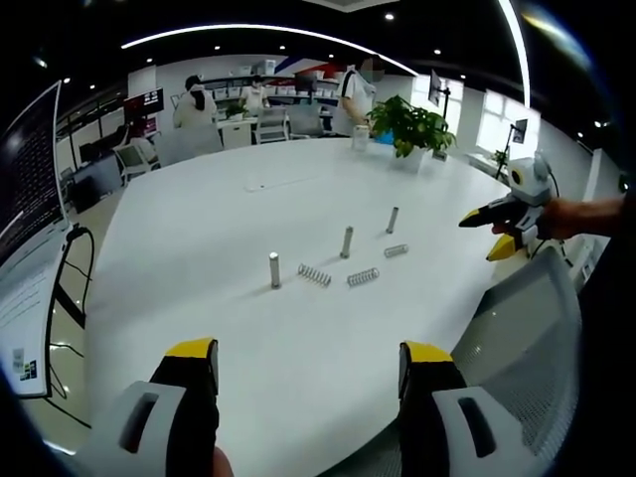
How far away does the spot at pixel (477, 165) sit from the point where this was shot, in meters?
=> 2.36 m
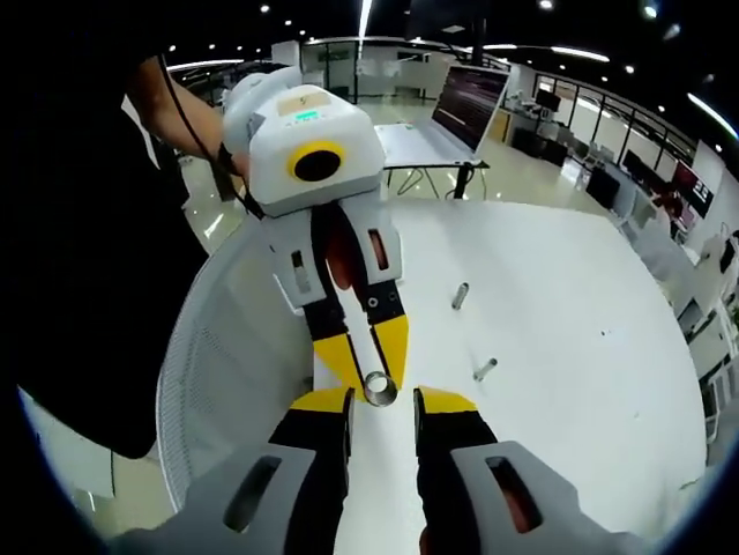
How far away does the spot at pixel (544, 127) sit from the point where this was shot, in meters?
=> 3.35 m
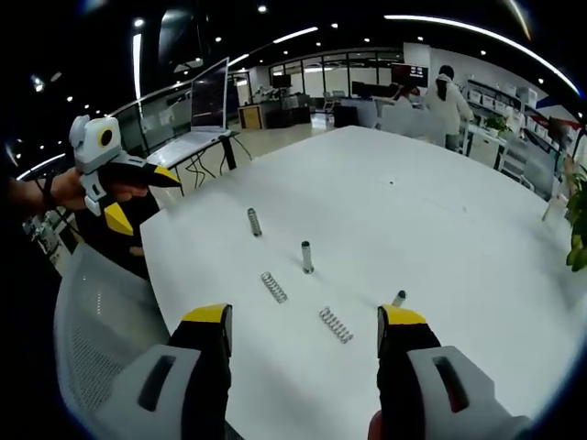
How far away does the spot at pixel (207, 154) sit from the point where this was shot, in meters?
=> 3.51 m
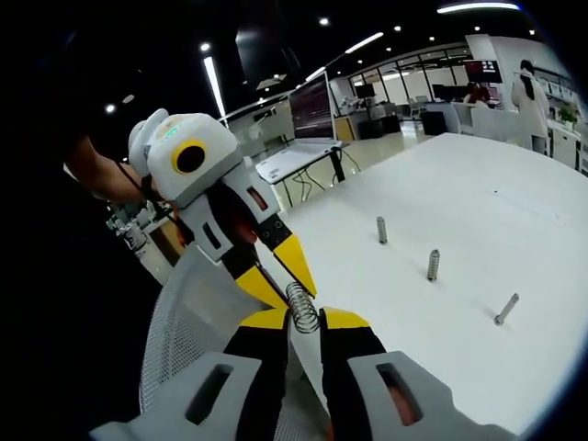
How far away does the spot at pixel (375, 142) sit from the point where this was shot, in meters?
=> 4.11 m
